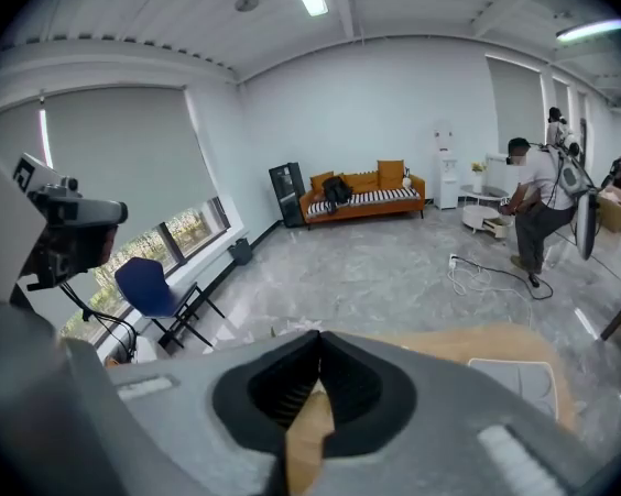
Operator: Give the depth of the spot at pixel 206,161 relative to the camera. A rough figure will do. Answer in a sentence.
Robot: The depth is 203 centimeters.
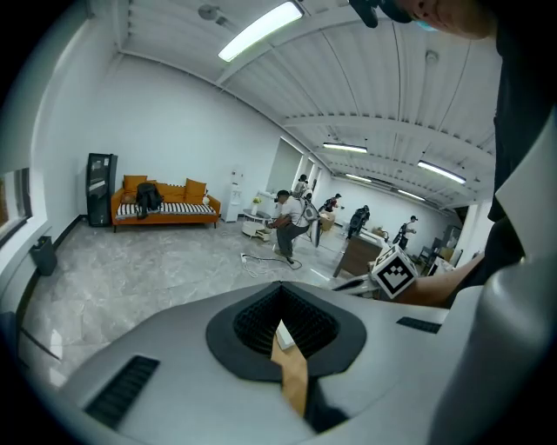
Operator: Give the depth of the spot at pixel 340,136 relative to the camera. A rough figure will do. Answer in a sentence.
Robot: The depth is 312 centimeters.
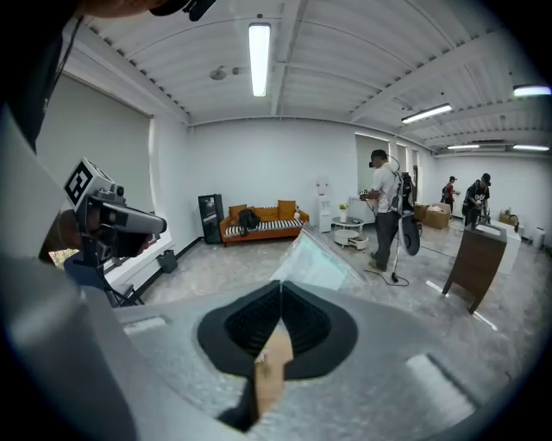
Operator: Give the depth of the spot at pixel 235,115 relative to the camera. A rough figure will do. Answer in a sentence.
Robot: The depth is 243 centimeters.
